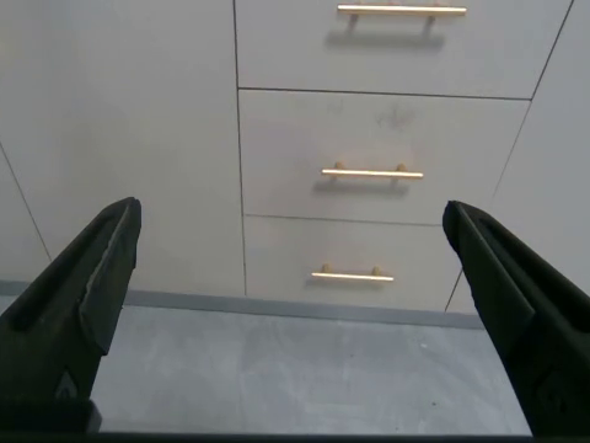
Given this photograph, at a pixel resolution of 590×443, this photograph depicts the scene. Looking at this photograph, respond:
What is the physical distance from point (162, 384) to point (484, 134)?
71.6cm

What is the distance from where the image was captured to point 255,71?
0.546 metres

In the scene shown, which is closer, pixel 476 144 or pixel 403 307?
pixel 476 144

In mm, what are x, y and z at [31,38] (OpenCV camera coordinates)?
(-361, -251, 523)

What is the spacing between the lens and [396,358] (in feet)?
2.777

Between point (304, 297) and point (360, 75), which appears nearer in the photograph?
point (360, 75)

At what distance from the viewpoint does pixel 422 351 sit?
861 millimetres

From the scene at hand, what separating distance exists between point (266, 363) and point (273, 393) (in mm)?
64

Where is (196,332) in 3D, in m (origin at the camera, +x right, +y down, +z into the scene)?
(-0.216, 0.242, 0.863)

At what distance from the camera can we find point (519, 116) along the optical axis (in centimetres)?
58.7

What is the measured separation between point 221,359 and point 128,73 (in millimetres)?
569

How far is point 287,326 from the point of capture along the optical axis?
0.888 m

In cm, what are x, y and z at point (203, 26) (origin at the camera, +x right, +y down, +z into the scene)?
(-11.9, -25.1, 51.0)

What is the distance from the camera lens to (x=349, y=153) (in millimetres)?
626

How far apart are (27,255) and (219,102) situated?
1.844ft

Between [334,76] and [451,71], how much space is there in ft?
0.504

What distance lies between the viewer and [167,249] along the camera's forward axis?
0.775m

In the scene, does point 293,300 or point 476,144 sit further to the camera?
point 293,300

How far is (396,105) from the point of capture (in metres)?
0.577

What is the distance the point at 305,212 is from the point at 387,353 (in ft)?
1.216

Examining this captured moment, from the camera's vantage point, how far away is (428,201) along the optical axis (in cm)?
68.2
